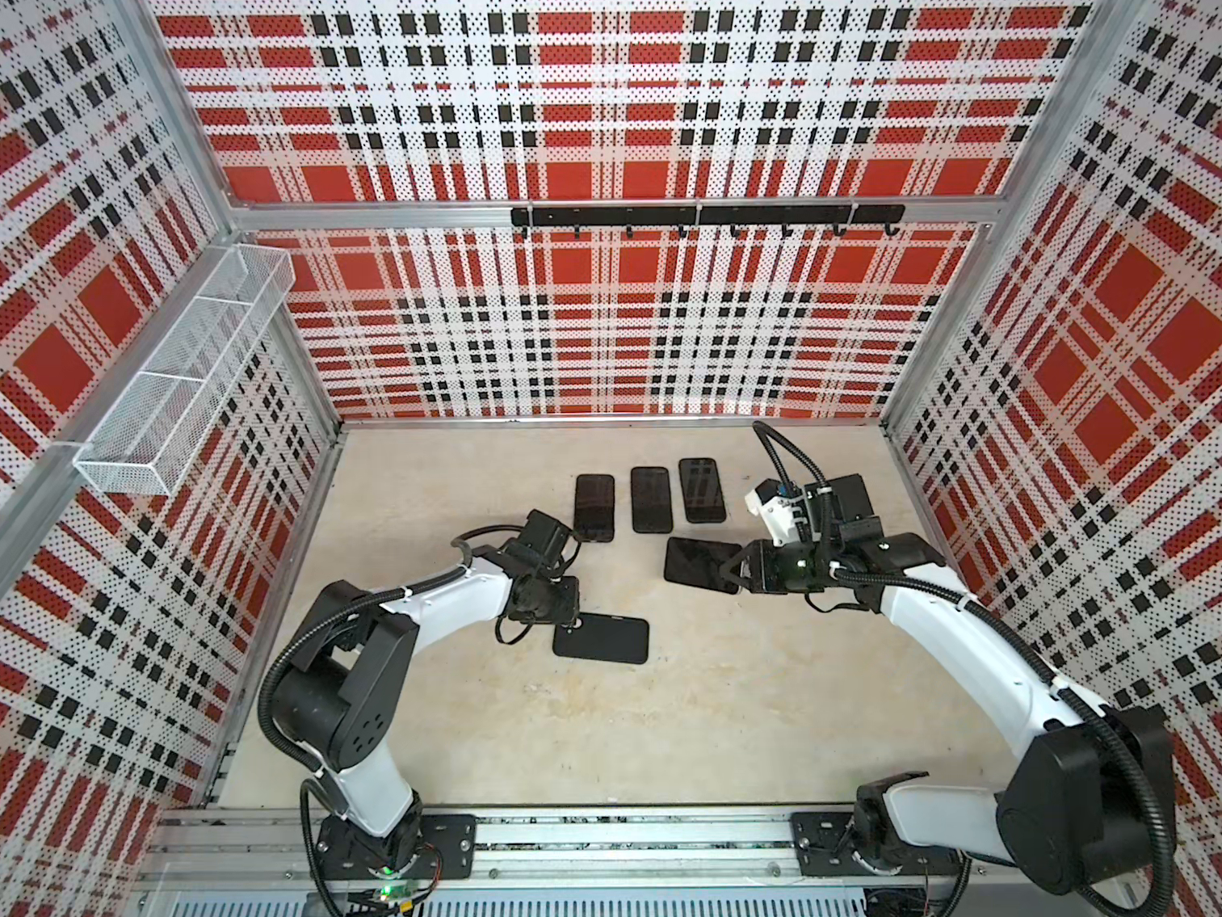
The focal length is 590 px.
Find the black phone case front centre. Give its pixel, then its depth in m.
(652, 506), 1.103 m
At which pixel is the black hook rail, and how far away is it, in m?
(522, 219), 0.895 m
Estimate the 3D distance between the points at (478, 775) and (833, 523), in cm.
57.2
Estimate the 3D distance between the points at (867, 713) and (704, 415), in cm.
65.5
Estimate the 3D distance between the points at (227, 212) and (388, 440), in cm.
47.1
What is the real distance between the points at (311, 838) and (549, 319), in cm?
87.1
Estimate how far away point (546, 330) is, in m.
1.120
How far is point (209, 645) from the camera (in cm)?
87.8
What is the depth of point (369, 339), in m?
1.117
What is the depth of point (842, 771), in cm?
82.3
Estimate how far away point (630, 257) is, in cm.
99.8
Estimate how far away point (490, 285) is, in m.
1.041
